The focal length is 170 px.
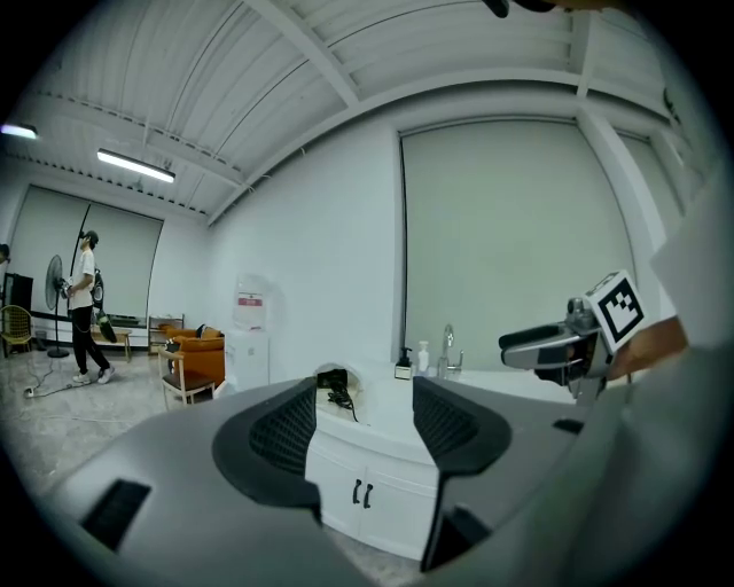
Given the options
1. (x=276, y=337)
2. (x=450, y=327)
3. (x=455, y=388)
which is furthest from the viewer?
(x=276, y=337)

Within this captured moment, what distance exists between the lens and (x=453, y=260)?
3.084 ft

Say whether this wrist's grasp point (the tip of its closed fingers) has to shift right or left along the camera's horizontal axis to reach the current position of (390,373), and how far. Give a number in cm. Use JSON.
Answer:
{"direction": "right", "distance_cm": 10.6}

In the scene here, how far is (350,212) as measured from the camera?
1.11 metres

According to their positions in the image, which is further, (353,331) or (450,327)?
(353,331)

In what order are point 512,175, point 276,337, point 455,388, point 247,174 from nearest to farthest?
point 455,388 → point 512,175 → point 276,337 → point 247,174

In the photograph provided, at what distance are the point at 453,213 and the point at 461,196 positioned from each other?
0.14 m

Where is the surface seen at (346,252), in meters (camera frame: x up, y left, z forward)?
(0.263, 0.127, 1.077)

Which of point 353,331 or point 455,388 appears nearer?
point 455,388

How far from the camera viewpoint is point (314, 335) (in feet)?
3.68

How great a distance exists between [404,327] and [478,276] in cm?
52.1

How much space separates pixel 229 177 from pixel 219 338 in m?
2.22

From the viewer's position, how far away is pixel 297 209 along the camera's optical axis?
1427 millimetres

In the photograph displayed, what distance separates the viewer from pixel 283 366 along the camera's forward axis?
4.084 feet

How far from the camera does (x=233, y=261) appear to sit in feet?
6.68

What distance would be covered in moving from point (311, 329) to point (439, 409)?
1.17 m

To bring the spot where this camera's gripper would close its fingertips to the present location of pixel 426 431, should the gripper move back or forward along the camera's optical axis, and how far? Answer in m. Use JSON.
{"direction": "back", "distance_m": 0.034}

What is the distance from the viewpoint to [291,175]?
161.2cm

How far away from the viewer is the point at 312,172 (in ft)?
4.68

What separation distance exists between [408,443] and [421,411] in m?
0.34

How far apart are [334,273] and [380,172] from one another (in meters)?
0.77

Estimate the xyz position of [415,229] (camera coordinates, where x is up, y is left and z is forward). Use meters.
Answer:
(0.421, -0.318, 1.070)

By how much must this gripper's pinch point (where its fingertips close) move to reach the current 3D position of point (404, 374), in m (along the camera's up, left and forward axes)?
(-0.307, -0.159, 0.616)

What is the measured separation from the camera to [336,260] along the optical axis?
1.11m

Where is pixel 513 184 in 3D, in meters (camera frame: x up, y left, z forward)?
(0.699, -0.926, 0.790)

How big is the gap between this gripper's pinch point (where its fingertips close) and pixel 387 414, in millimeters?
545
